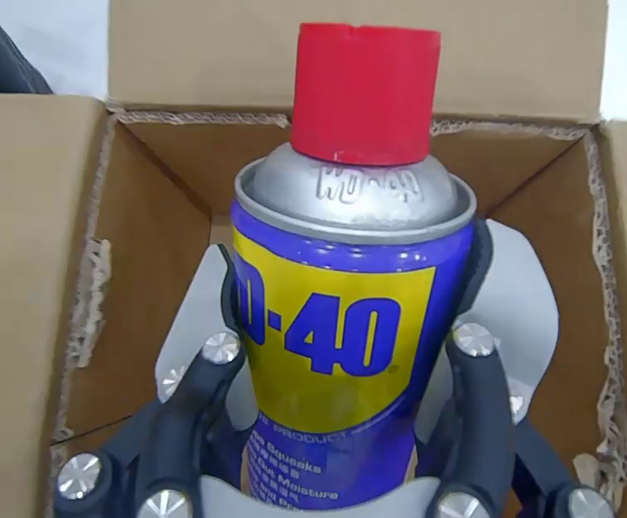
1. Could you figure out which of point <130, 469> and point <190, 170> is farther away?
Point <190, 170>
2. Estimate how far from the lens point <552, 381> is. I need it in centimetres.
18.9 centimeters
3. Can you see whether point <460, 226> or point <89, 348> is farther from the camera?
Point <89, 348>
